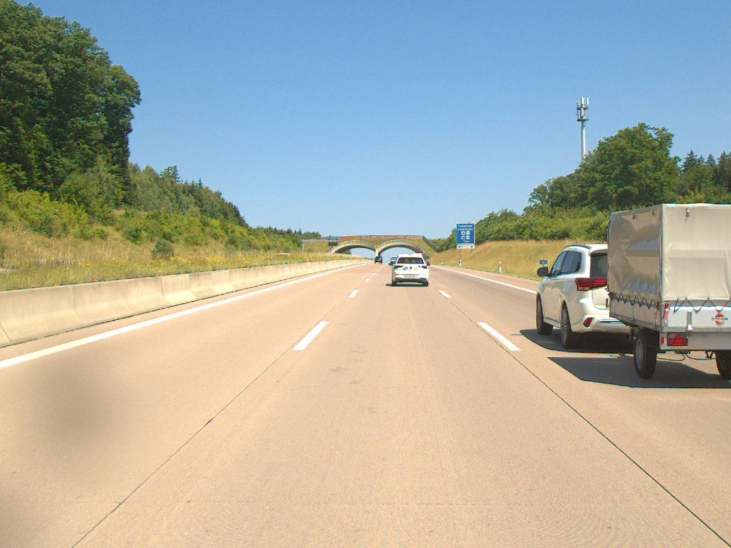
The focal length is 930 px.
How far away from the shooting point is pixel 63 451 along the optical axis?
7336 mm

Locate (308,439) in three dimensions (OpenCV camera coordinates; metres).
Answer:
(-0.47, 1.30, 7.82)

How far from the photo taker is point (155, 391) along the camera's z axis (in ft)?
33.9

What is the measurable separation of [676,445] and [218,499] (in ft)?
12.2

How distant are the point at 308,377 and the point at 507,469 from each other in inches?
200

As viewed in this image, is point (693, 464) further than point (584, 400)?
No

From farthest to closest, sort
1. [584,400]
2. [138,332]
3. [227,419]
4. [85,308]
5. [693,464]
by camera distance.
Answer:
[85,308]
[138,332]
[584,400]
[227,419]
[693,464]

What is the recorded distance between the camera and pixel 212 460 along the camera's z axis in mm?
6933

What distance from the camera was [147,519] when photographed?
17.8 feet

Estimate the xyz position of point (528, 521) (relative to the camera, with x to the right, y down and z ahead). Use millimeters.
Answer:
(919, 1322, 5245)

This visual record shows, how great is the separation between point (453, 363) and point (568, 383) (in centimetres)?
222

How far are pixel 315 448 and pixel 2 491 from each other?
232 centimetres

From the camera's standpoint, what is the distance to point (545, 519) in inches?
212

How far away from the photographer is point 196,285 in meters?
30.0

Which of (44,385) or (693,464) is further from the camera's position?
(44,385)

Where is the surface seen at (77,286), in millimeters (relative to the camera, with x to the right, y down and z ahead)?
(-5728, 227, 18939)

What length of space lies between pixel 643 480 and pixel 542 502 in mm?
925

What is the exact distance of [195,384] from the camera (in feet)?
35.5

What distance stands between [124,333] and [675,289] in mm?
10779

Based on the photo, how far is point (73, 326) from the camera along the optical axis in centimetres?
1817

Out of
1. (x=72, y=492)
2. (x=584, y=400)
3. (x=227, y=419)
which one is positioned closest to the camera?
(x=72, y=492)

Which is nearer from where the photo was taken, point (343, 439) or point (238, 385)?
point (343, 439)

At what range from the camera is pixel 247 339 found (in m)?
16.3
